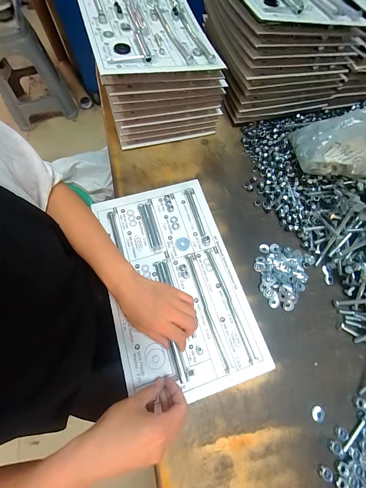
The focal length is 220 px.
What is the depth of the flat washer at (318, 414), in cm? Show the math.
Edges: (318, 405), (318, 423)
Physical size ≈ 2.8 cm
Size in the image = 423 - 405 = 18 px
Distance = focal length * physical size / size in the image = 220 * 2.8 / 18 = 34.2 cm
